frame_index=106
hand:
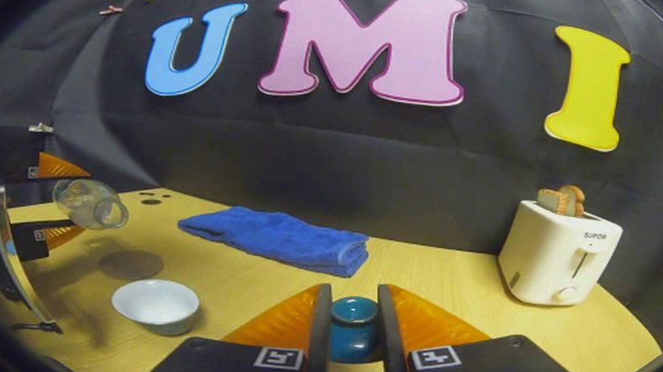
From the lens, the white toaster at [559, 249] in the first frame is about 23 cm away.
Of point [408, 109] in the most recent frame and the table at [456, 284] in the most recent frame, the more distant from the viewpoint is point [408, 109] in the most recent frame.
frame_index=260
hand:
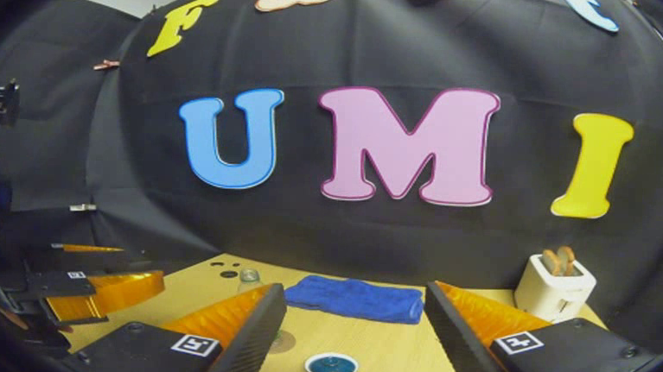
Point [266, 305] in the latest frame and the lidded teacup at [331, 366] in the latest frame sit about 39 cm from each other.
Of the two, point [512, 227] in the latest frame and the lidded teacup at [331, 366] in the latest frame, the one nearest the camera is the lidded teacup at [331, 366] in the latest frame.
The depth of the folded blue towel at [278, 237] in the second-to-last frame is 45 cm.
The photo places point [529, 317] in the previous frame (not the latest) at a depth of 22 cm.
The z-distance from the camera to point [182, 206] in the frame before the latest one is 57 cm.
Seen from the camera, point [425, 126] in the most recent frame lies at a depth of 49 cm.
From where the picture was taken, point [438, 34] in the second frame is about 42 cm away.
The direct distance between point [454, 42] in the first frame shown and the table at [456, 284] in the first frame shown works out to 47 cm.
